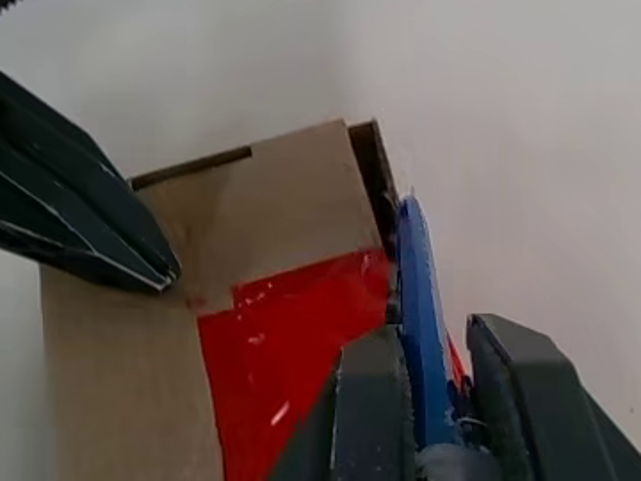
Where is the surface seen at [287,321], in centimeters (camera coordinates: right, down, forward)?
(-0.8, 1.9, 16.7)

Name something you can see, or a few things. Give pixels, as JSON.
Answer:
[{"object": "tape", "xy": [292, 357]}]

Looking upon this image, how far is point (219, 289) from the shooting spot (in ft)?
0.574

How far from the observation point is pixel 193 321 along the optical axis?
0.564 ft

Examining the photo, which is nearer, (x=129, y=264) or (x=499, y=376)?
(x=499, y=376)

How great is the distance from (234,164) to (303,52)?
0.120 meters

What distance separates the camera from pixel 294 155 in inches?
7.55

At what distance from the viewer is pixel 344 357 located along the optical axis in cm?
8.2

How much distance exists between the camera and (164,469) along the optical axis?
0.156m

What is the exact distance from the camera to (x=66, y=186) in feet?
0.554

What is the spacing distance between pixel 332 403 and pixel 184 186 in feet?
0.423

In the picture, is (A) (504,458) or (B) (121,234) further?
(B) (121,234)

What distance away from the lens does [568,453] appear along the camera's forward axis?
0.062 metres

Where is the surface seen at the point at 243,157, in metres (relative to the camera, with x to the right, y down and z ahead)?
(-0.021, -0.022, 0.195)

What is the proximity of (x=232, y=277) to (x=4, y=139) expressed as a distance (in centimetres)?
5.9

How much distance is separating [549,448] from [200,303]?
0.122 meters

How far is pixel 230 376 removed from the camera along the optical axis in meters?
0.163
